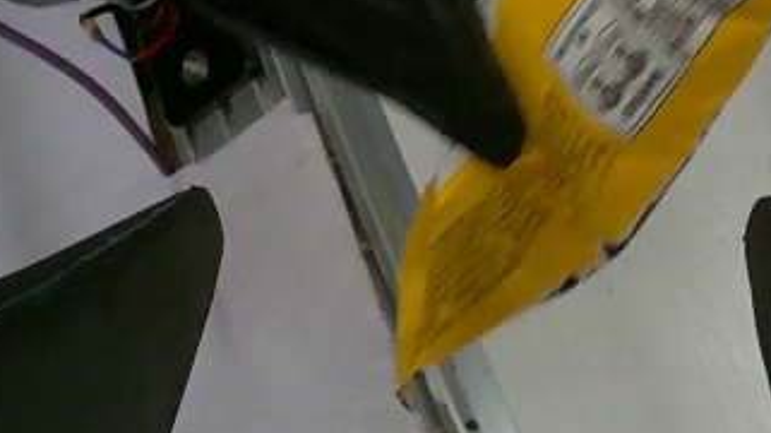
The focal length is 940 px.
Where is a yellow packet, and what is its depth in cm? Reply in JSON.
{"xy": [635, 13], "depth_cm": 15.6}
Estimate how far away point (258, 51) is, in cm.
51.9
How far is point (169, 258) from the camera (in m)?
0.13
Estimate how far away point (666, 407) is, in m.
0.38
